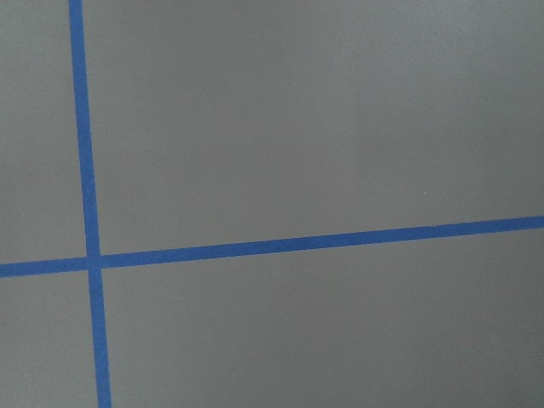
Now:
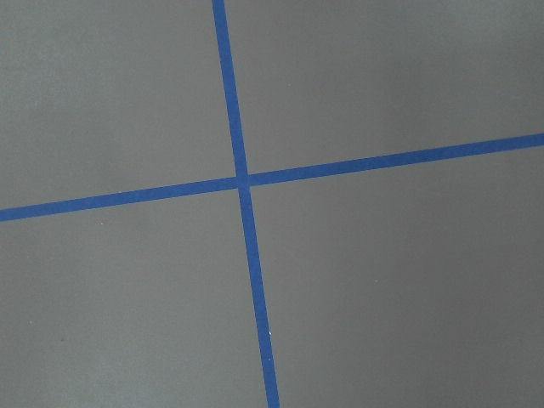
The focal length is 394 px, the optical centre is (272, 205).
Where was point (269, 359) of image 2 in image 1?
out of view
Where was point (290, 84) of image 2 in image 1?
[152, 161]
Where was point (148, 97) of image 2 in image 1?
out of view
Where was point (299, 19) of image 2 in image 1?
[165, 93]
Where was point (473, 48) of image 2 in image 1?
[343, 138]
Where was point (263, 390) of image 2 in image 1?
out of view
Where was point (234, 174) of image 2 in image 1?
[84, 255]
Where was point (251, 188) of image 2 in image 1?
[102, 270]
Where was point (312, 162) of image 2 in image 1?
[172, 245]
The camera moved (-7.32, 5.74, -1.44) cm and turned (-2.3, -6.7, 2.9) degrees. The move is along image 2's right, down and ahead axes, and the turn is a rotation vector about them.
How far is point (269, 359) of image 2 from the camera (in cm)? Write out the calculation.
In image 1: out of view, so can't triangulate
Depth by eye ≈ 33.5 cm
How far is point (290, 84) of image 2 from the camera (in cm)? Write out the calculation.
In image 1: (152, 161)
Lens distortion: small
With the camera's turn undone = (152, 161) rotated by (2.3, 6.7, -2.9) degrees = (198, 151)
Shift in x = 198 - 290 = -92 px
Pixels from centre = 198 - 272 = -74 px
Depth = (focal length × move right - pixels from centre × move ahead) / shift = (394 × (-7.32) - (-74) × (-1.44)) / (-92) = (-2884.08 - 106.56) / (-92) = -2990.64 / (-92) = 32.5 cm
